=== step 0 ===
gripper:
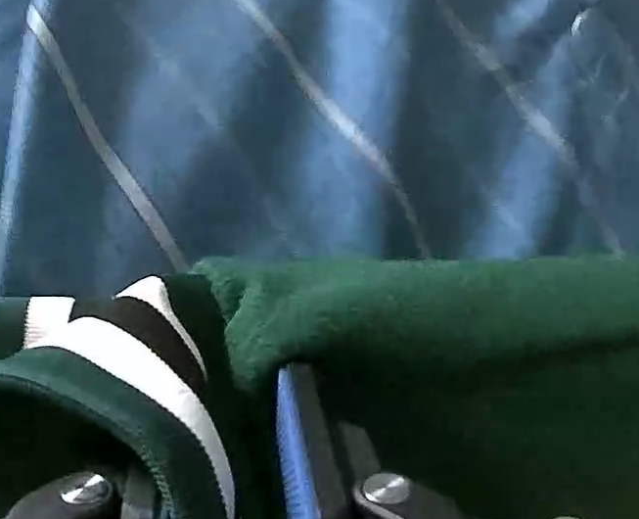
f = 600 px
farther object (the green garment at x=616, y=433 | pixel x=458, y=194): Pixel x=458, y=194
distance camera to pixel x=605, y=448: 14.8 centimetres
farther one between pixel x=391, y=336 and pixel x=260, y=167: Pixel x=260, y=167
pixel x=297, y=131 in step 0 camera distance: 17.4 centimetres
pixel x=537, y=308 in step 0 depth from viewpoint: 13.6 centimetres
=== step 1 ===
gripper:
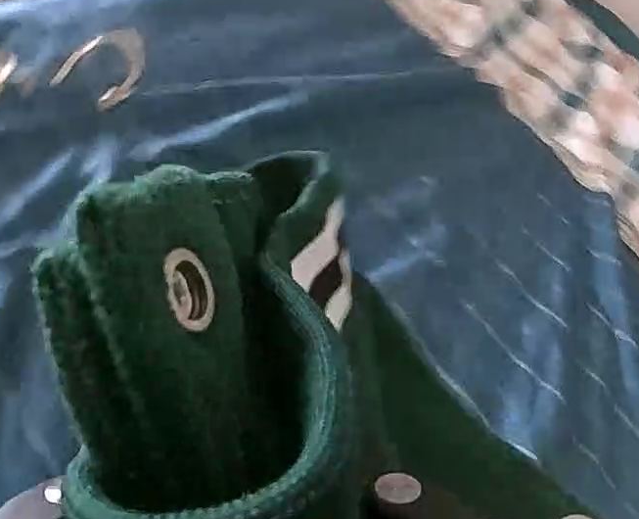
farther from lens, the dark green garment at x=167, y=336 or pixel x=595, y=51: Pixel x=595, y=51
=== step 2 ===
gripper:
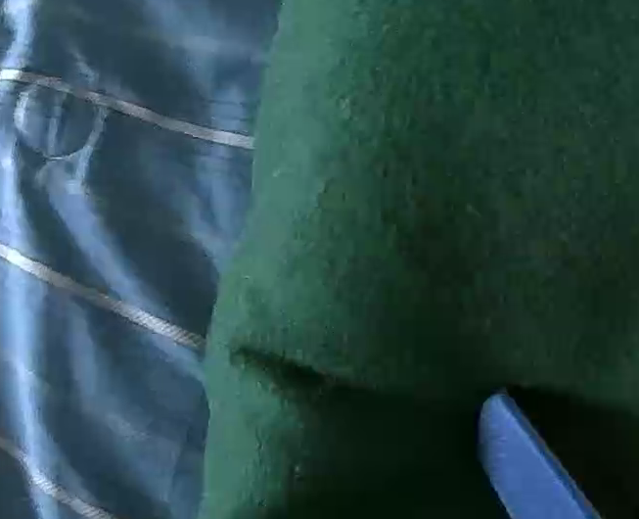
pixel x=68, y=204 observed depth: 19.1 centimetres
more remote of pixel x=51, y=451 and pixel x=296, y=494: Pixel x=51, y=451
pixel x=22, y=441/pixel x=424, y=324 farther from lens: Pixel x=22, y=441
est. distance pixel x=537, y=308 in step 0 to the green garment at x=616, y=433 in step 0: 5.1 centimetres
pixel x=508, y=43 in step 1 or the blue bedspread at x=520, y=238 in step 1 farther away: Pixel x=508, y=43 in step 1
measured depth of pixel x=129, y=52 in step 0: 16.4 centimetres
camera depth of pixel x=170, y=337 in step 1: 6.5 centimetres
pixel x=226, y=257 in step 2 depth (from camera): 18.1 centimetres
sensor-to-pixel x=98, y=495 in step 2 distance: 17.0 centimetres
